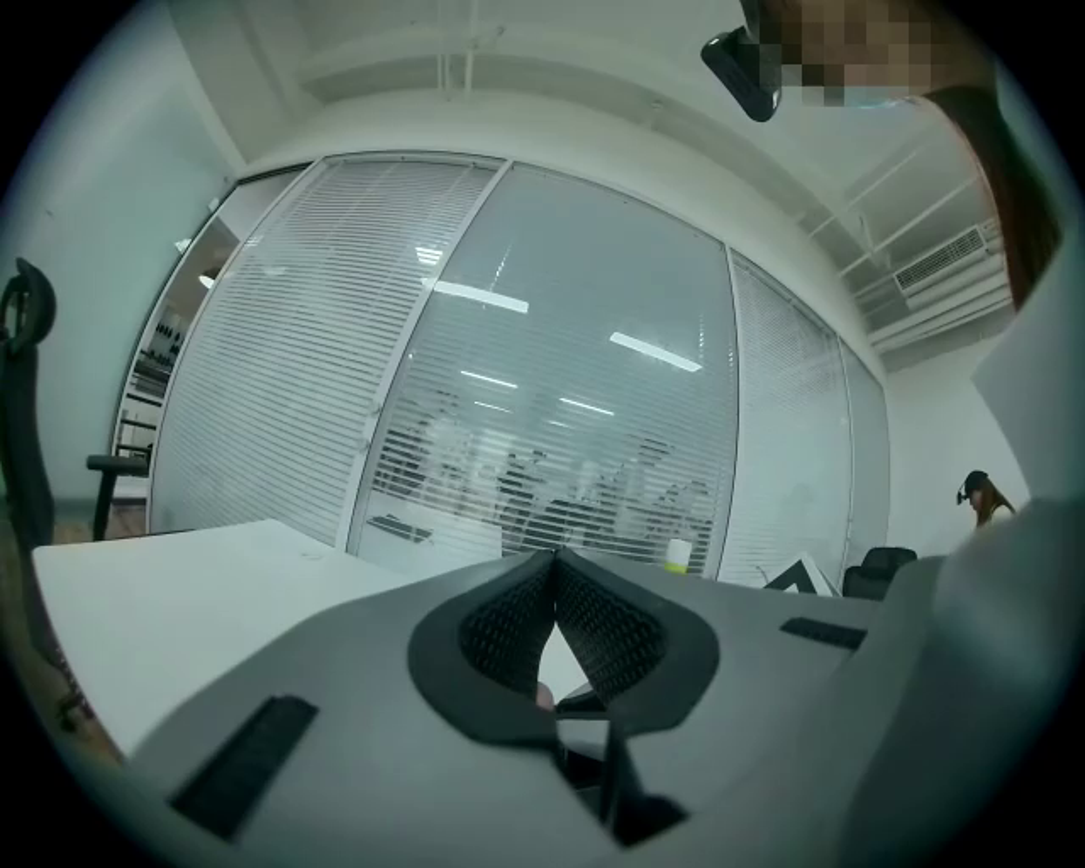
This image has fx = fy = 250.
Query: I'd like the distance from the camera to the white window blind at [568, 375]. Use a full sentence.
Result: From where the picture was taken, the white window blind at [568, 375] is about 69.4 centimetres away.
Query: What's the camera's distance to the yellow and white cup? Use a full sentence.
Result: The estimated depth of the yellow and white cup from the camera is 54.0 centimetres.
